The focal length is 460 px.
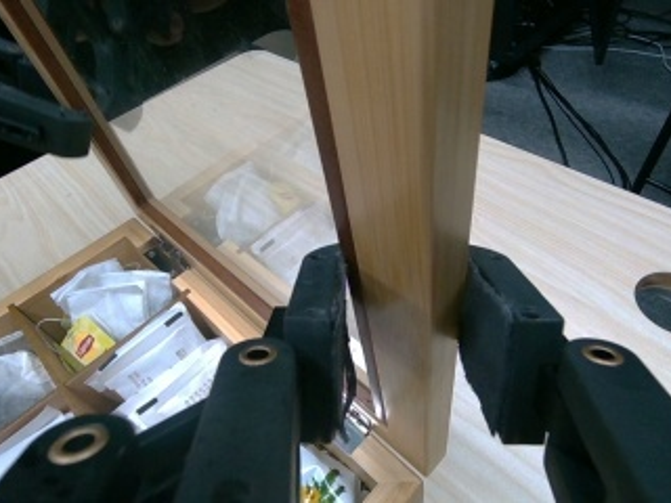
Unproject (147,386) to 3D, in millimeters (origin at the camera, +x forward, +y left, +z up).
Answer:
(228, 91, -66)

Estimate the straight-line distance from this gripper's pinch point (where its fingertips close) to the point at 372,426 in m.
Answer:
0.094

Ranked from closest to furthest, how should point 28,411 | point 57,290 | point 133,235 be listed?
point 28,411 → point 57,290 → point 133,235

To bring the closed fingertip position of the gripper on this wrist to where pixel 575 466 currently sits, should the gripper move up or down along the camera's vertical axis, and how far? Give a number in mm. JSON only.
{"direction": "down", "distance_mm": 27}

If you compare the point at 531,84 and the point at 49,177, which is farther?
the point at 531,84

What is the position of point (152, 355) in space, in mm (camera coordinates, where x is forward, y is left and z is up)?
(234, 92, -52)

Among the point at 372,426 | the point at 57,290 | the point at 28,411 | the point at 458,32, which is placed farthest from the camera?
the point at 57,290

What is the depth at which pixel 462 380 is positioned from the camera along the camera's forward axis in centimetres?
26.7

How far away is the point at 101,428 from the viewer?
5.9cm

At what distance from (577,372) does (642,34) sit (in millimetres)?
2161

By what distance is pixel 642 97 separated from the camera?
144.2 centimetres

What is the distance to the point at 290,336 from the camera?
0.239 feet

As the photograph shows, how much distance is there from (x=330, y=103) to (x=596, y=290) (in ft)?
0.957

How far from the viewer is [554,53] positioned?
5.551ft

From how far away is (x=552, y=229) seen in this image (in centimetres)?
33.4

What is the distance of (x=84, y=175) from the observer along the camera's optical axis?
0.462 meters

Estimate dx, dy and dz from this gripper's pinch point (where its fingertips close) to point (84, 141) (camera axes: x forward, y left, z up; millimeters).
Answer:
(110, 134, 59)

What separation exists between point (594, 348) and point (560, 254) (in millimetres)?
278

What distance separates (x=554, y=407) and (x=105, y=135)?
0.810 feet

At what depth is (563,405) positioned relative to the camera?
0.229 ft

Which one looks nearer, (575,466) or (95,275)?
(575,466)

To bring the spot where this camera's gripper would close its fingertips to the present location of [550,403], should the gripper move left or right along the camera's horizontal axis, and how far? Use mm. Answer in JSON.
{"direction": "right", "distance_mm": 20}

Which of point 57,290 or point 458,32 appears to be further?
point 57,290

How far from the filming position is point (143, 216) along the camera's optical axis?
0.282 m

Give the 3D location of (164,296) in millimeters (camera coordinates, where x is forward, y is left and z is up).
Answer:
(255, 93, -25)

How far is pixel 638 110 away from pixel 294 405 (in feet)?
5.678

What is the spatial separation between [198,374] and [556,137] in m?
1.428
